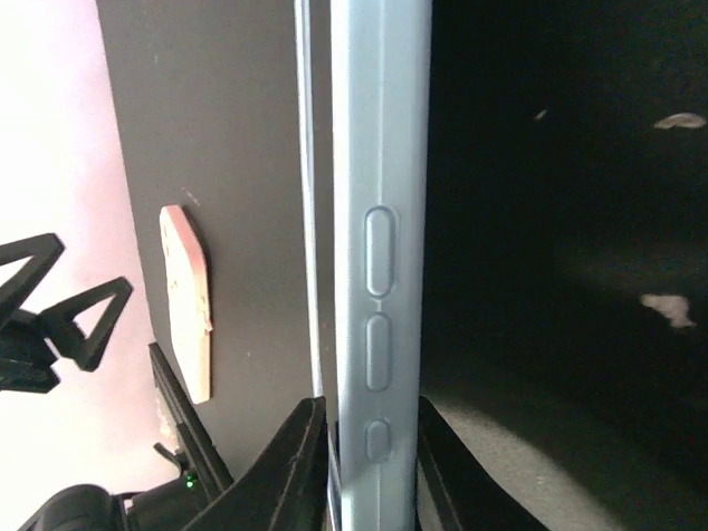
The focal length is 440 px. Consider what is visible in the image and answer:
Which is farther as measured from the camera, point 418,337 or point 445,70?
point 445,70

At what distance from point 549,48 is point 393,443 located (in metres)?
0.068

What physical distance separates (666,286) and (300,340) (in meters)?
0.138

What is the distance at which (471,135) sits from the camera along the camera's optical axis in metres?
0.087

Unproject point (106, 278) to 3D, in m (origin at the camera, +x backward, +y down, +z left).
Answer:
(-0.618, 0.018, 0.354)

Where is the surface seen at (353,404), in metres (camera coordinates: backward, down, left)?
(-0.064, 0.020, 0.000)

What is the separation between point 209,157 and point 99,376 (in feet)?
1.804

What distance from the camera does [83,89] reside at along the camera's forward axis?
1.823 feet

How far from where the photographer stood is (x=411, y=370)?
6.3 centimetres

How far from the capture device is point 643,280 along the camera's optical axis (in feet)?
0.215

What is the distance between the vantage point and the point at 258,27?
160mm

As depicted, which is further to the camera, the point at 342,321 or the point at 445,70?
the point at 445,70

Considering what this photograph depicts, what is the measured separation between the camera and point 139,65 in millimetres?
351

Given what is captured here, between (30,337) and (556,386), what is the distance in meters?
0.393

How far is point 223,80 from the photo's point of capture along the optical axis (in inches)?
7.81

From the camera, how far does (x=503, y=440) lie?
0.095 metres

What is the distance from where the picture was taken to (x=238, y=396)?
0.283 m

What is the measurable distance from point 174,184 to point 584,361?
31.0 cm

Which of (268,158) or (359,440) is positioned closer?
(359,440)

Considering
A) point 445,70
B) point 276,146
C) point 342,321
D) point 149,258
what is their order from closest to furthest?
point 342,321
point 445,70
point 276,146
point 149,258

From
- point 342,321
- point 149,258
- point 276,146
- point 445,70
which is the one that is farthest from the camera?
point 149,258

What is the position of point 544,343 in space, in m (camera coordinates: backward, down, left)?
(-0.082, 0.015, -0.036)

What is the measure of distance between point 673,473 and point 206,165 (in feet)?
0.784
